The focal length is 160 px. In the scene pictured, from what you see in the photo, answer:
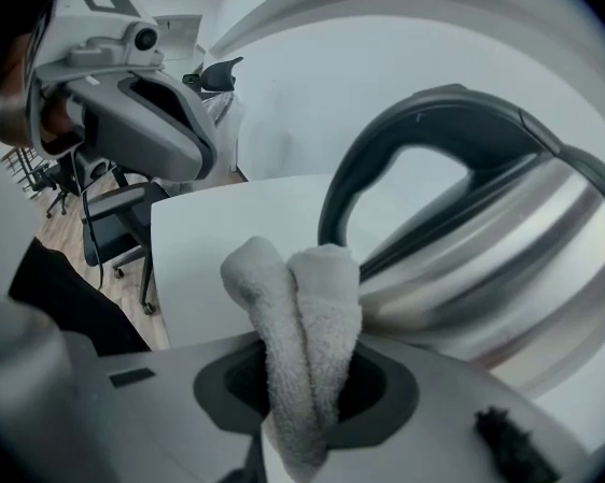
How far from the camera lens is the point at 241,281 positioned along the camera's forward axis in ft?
0.27

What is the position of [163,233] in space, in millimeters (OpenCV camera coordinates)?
(-188, -11, 182)

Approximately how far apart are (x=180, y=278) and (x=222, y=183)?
0.74m

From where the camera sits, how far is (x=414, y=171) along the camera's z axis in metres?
0.39

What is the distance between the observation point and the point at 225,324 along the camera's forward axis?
0.14 meters

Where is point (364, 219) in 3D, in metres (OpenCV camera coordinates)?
(0.123, -0.043, 0.309)

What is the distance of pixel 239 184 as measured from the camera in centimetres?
29.6

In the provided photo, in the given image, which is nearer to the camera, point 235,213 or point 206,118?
point 206,118

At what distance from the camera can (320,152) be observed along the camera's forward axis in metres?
0.69

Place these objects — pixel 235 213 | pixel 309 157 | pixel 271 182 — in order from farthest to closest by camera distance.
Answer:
pixel 309 157
pixel 271 182
pixel 235 213

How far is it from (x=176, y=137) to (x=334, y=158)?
2.230 ft

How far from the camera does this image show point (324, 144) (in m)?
0.65

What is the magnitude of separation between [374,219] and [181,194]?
753mm

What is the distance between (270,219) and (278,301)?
0.19 meters

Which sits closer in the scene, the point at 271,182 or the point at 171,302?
the point at 171,302

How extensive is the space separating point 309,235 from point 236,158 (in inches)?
76.72

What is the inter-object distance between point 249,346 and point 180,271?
14.3cm

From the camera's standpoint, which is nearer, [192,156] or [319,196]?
[192,156]

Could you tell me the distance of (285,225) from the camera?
25.1cm

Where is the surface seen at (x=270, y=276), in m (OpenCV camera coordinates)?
(-0.017, 0.018, 0.083)

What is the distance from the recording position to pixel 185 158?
65 mm

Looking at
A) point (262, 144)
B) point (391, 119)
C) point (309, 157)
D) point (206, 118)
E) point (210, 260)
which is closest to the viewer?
point (391, 119)

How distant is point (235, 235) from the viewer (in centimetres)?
21.3
